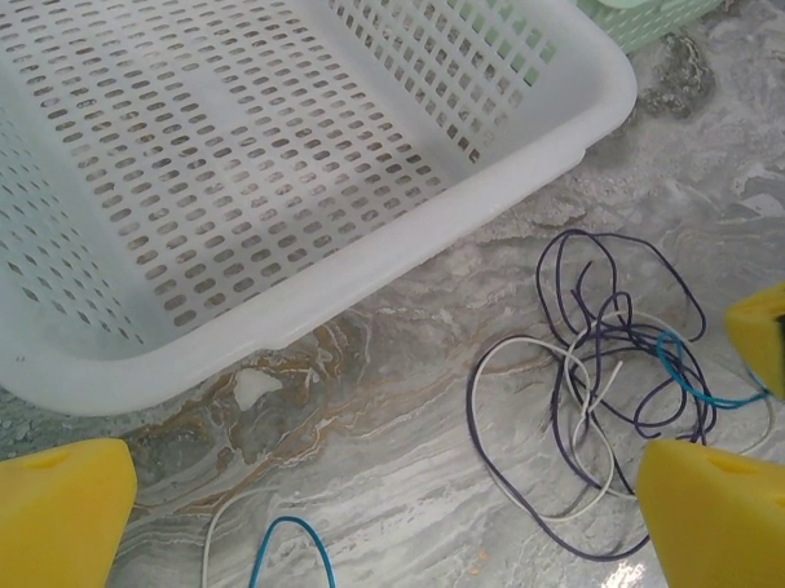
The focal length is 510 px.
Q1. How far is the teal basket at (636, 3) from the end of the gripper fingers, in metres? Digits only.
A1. 0.312

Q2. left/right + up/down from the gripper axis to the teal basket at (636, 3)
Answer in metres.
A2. right by 0.145, up by 0.090

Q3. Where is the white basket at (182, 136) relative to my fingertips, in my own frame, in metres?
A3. left by 0.113, up by 0.022, forward by 0.220

